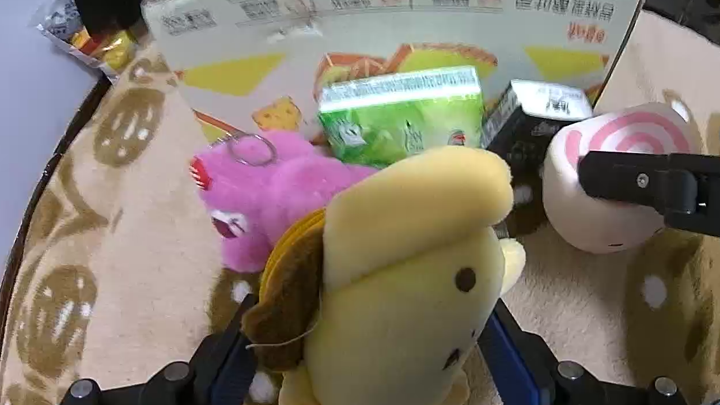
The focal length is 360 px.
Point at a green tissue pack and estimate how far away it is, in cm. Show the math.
Pixel: (379, 121)
Endpoints: (325, 130), (483, 104)
Span in pixels = √((483 - 325)² + (130 - 104)²) = 160 px
Real span ≈ 7.2 cm
Distance from the camera = focal length · real span / span in pixels = 360 · 7.2 / 160 = 16.2 cm
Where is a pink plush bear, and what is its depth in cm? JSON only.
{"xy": [251, 204], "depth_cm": 15.7}
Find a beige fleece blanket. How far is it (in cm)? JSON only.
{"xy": [120, 287], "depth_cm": 18.4}
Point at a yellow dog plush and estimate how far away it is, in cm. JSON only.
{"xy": [379, 292], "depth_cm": 8.0}
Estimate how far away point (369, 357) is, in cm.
8.1
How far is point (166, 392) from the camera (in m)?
0.060
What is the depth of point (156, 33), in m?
0.130
